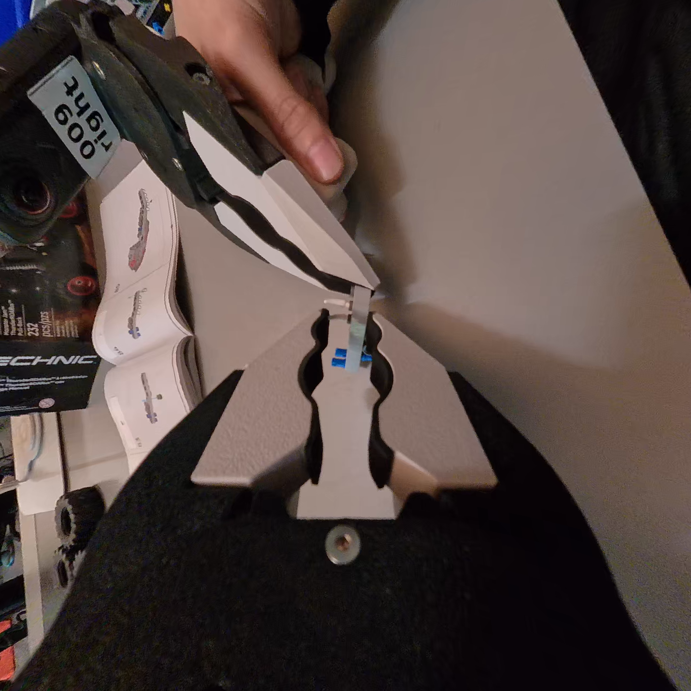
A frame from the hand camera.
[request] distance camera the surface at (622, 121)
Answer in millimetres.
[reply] 126 mm
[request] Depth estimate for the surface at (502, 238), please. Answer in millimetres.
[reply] 140 mm
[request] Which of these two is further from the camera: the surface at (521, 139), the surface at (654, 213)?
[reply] the surface at (521, 139)
